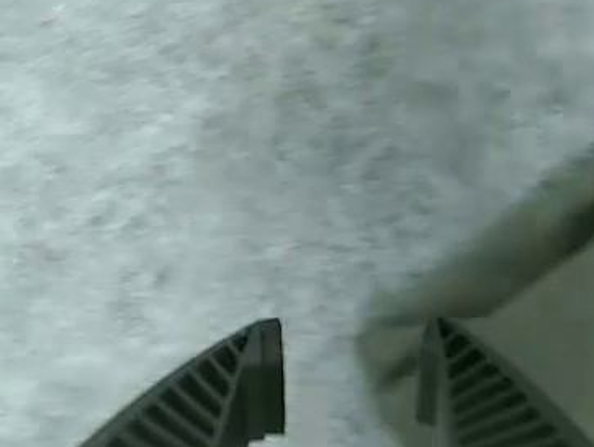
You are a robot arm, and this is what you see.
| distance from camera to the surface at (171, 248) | 20 centimetres. |
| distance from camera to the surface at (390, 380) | 19 centimetres. |
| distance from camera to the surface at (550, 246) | 19 centimetres. |
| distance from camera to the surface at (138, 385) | 20 centimetres. |
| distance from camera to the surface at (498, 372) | 11 centimetres. |
